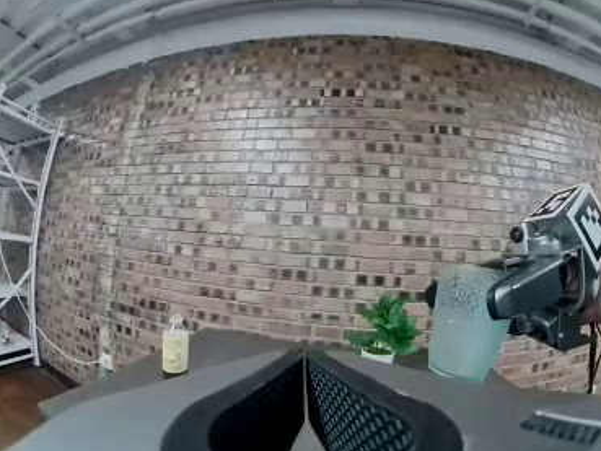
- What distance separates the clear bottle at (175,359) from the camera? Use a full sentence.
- The range from the camera to the clear bottle at (175,359) is 0.482 m.
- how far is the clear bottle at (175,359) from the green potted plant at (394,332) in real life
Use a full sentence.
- Measured in 3D, the distance from the green potted plant at (394,332) to the clear bottle at (175,359) is 0.592 m.
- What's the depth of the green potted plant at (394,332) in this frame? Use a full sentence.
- Seen from the camera, the green potted plant at (394,332) lies at a depth of 0.671 m.
